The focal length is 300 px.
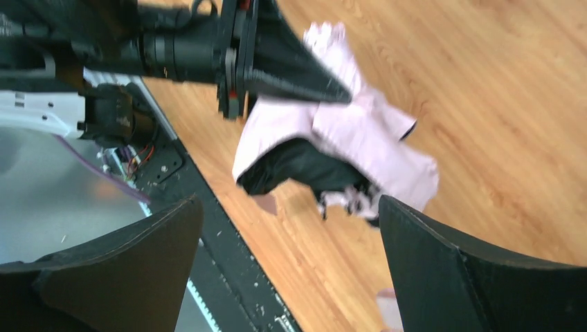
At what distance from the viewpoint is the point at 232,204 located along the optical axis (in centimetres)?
51.7

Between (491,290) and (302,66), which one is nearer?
(491,290)

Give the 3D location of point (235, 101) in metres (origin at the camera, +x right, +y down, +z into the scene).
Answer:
(-0.042, -0.048, 0.225)

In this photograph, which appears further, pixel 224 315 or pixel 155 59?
pixel 224 315

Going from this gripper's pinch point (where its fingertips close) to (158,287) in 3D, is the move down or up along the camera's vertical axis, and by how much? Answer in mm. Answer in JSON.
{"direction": "down", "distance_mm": 22}

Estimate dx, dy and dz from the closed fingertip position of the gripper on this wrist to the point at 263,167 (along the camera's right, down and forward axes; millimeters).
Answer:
(-14, -15, 73)

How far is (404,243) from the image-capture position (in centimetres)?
10.8

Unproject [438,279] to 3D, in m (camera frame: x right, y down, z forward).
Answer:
(0.042, 0.033, 0.083)

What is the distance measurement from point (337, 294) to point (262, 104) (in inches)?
14.45

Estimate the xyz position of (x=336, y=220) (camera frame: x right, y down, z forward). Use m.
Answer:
(0.075, 0.091, 0.479)

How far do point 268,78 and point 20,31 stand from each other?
0.17m

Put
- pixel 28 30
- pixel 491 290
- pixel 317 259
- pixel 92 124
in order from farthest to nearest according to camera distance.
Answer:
pixel 317 259 → pixel 92 124 → pixel 28 30 → pixel 491 290

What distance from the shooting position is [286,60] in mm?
221

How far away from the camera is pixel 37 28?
19.4 centimetres

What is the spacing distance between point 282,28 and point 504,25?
41.8 cm

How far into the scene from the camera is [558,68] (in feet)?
1.41

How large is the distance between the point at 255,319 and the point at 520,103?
1.744 ft

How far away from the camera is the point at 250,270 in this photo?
0.50 metres

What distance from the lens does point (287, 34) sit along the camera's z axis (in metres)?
0.23

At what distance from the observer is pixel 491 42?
0.45m

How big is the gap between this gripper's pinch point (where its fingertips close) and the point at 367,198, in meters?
0.09

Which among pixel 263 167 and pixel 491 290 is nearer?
pixel 491 290

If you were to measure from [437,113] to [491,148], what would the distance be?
0.09 meters

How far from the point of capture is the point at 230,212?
51.6 centimetres

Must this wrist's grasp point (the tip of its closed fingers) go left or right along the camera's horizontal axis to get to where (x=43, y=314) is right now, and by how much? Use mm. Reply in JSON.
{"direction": "left", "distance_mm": 41}

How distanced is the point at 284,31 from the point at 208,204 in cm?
37.1

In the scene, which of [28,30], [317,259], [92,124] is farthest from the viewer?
[317,259]
